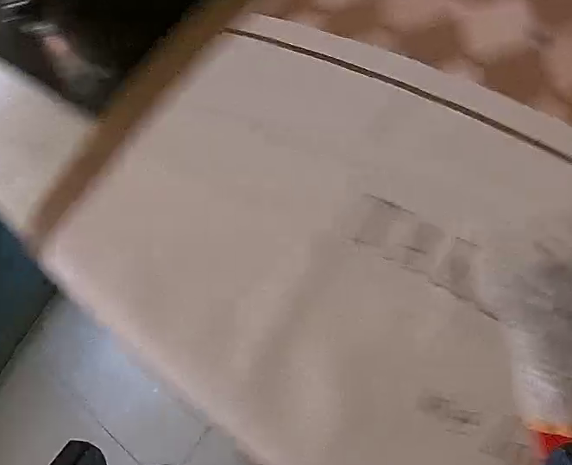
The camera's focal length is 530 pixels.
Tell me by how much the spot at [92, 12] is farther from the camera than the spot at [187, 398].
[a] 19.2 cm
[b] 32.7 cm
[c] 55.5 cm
a
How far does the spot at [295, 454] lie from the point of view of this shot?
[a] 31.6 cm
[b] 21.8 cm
b
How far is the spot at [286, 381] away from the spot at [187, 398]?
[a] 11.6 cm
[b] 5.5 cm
b
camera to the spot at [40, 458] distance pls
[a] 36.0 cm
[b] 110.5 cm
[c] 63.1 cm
b
